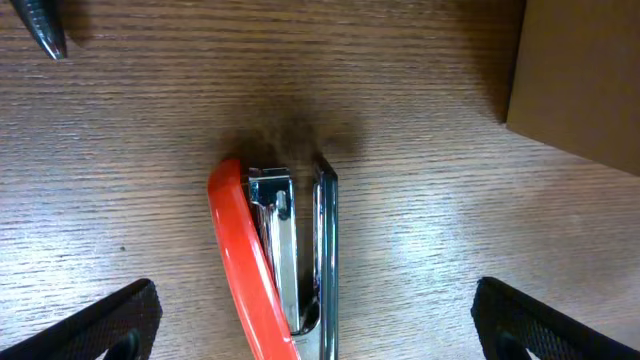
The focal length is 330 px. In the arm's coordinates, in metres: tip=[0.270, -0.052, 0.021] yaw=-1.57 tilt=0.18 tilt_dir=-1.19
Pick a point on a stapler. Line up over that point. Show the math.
Stapler: at (270, 270)
Going straight down, the gripper lands at: (306, 245)
Offset right in the picture ≈ -0.014 m
Offset up in the picture ≈ -0.004 m
Picture right, in the arm's axes = (cos(yaw), sin(yaw)) = (cos(-1.57), sin(-1.57)) = (0.001, -1.000)
Picture up, in the arm's axes = (-sin(yaw), cos(yaw)) = (1.000, 0.001)
Move = offset right × picture right + offset up × picture up = -0.014 × (0.001, -1.000) + (-0.004) × (1.000, 0.001) = (-0.004, 0.014) m
Goal = tip + move = (0.270, -0.052) + (-0.004, 0.014) = (0.266, -0.038) m
Length of the move = √((-0.004)² + 0.014²) = 0.015 m
Lined up to begin with (within 0.02 m)? 0.015 < 0.02, so yes
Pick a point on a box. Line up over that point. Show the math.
Box: at (580, 80)
Going straight down, the gripper lands at: (306, 245)
Offset right in the picture ≈ 0.078 m
Offset up in the picture ≈ 0.059 m
Picture right, in the arm's axes = (cos(yaw), sin(yaw)) = (cos(-1.57), sin(-1.57)) = (0.001, -1.000)
Picture up, in the arm's axes = (-sin(yaw), cos(yaw)) = (1.000, 0.001)
Move = offset right × picture right + offset up × picture up = 0.078 × (0.001, -1.000) + 0.059 × (1.000, 0.001) = (0.059, -0.078) m
Goal = tip + move = (0.270, -0.052) + (0.059, -0.078) = (0.329, -0.130) m
Length of the move = √(0.059² + (-0.078)²) = 0.098 m
Lined up to begin with (within 0.02 m)? 0.098 ≥ 0.02, so no
